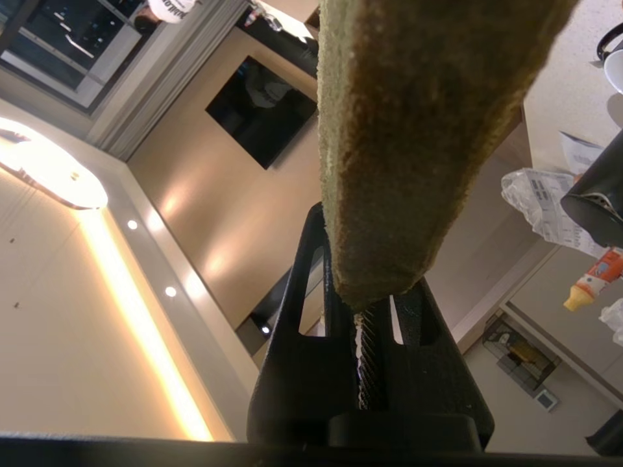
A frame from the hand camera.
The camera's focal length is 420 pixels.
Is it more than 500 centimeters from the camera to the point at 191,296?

no

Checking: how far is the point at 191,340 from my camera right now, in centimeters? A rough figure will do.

319 centimeters

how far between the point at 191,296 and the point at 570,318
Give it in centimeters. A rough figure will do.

278 centimeters

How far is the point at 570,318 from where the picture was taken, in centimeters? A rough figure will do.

198 centimeters

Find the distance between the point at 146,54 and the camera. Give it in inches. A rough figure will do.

165 inches

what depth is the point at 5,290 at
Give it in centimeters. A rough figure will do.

248 centimeters

